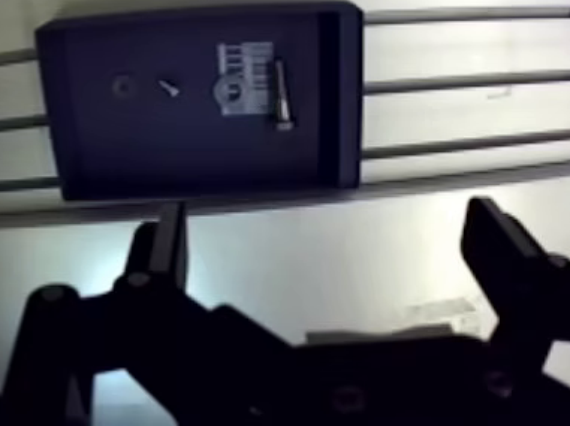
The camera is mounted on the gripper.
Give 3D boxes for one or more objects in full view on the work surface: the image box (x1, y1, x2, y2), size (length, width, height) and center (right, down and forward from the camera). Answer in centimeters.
- dark tray: [36, 3, 362, 200]; [20.7, 13.3, 2.5]; [-5.4, -7.0, 37.4] cm

